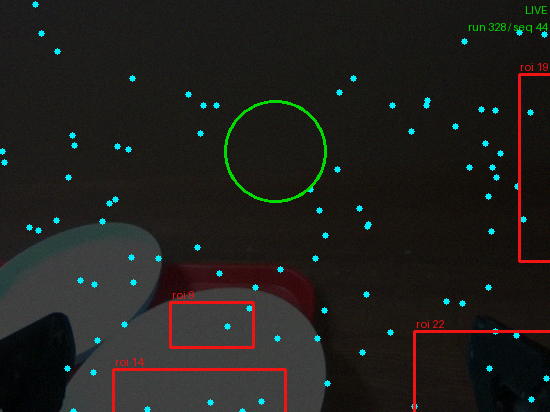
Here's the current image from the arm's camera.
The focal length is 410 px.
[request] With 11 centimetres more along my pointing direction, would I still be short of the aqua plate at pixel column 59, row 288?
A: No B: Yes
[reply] B
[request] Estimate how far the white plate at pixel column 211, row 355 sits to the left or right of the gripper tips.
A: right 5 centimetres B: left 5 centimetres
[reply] B
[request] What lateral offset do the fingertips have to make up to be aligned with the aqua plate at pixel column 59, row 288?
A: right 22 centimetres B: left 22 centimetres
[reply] B
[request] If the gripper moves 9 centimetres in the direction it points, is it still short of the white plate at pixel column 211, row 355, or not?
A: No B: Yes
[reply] B
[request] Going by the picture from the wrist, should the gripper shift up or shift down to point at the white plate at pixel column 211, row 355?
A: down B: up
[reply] A
